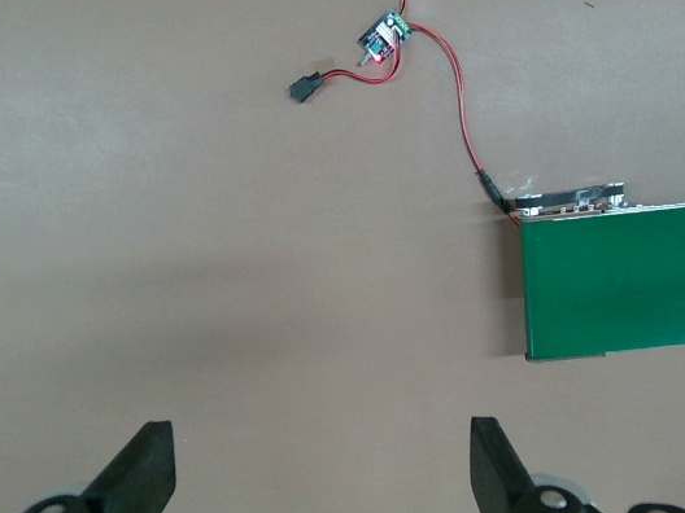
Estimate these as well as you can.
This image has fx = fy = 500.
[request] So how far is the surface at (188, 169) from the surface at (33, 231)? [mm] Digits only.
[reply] 206
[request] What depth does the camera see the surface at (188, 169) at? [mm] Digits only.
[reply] 582
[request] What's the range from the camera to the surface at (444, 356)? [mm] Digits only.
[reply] 611
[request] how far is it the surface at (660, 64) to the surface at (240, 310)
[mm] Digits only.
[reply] 554
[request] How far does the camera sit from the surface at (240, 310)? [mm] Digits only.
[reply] 612
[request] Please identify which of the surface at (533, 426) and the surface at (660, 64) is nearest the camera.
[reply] surface at (660, 64)
